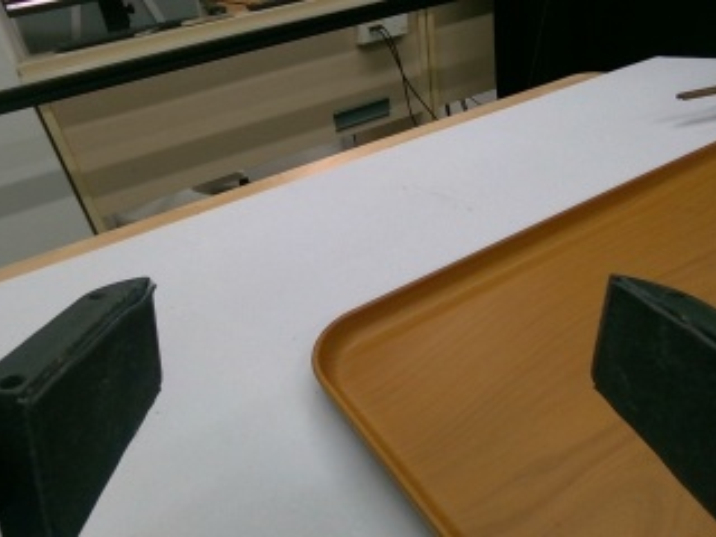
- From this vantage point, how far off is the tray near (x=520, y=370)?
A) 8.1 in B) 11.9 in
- A
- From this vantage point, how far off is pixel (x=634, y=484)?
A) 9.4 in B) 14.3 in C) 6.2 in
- C
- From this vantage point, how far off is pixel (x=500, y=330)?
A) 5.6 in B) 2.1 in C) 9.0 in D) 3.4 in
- C
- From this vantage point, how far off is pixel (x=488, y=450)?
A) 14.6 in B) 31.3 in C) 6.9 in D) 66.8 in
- C
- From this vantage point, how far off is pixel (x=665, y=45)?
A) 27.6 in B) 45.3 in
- B
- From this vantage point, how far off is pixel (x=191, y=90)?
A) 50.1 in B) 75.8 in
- A
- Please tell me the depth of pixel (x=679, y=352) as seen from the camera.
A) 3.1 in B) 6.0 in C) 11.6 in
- A
